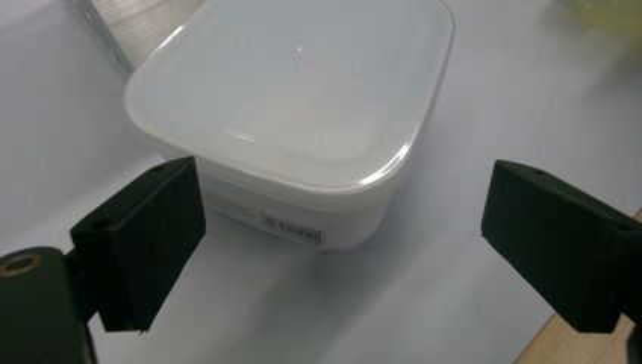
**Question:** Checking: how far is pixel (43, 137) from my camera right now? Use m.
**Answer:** 0.193

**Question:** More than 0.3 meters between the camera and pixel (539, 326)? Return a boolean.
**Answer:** False

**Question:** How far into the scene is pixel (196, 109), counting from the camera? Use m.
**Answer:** 0.119

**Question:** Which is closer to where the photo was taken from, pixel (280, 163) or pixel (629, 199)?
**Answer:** pixel (280, 163)

